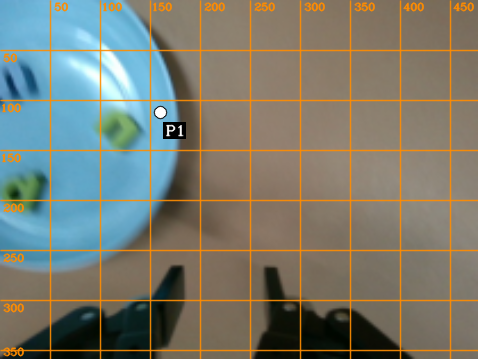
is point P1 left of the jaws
yes

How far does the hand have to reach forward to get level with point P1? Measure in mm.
about 38mm

